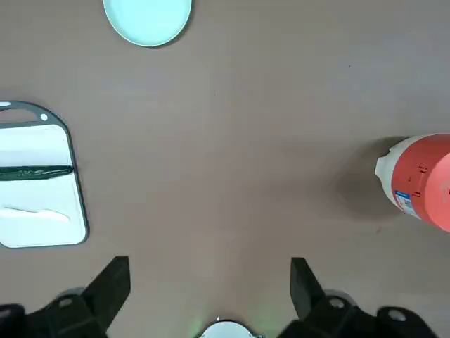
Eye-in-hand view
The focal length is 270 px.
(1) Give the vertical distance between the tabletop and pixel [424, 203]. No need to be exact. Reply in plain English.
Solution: Pixel [424, 203] is 18 cm above the tabletop.
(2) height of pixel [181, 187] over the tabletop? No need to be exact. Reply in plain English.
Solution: Pixel [181, 187] is 0 cm above the tabletop.
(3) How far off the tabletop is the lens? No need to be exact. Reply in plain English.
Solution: The camera is 64 cm above the tabletop.
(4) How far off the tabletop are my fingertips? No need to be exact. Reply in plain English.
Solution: The tool tip's height over the tabletop is 50 cm.
